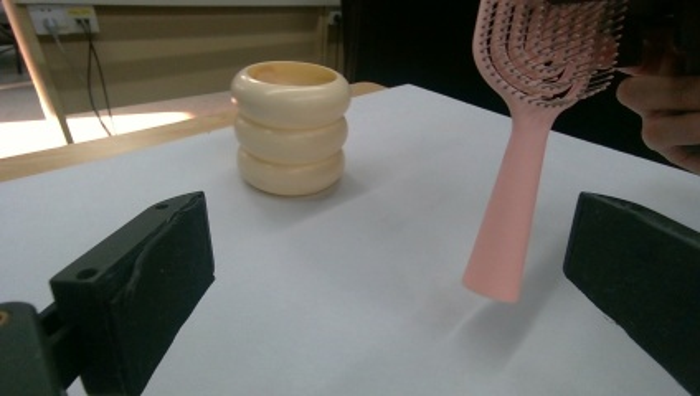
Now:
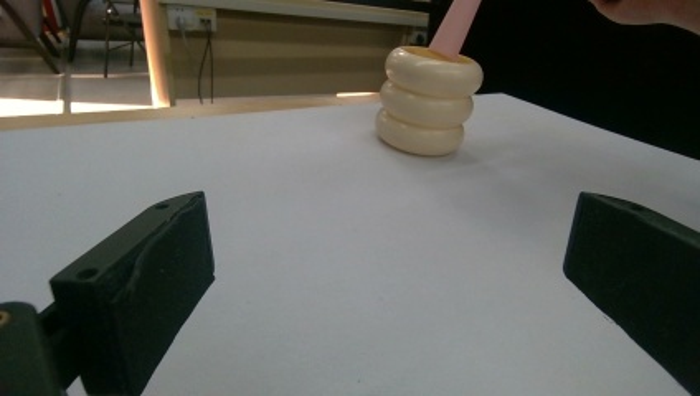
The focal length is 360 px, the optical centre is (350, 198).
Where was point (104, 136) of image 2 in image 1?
out of view
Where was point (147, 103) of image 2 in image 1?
[40, 117]
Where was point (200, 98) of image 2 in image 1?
[95, 110]
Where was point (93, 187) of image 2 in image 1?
out of view
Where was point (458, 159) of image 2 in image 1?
[343, 191]
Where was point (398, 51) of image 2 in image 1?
[245, 76]
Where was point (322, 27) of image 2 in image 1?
[226, 16]
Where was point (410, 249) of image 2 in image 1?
[249, 369]
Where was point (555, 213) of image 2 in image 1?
[447, 255]
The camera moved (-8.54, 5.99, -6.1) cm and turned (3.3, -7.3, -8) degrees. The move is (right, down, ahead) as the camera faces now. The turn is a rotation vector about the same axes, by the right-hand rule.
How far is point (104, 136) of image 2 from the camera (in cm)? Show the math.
Match in image 1: out of view, so can't triangulate
Depth by eye ≈ 33.8 cm
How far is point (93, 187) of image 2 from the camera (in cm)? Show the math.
Match in image 1: out of view, so can't triangulate
Depth by eye ≈ 26.5 cm
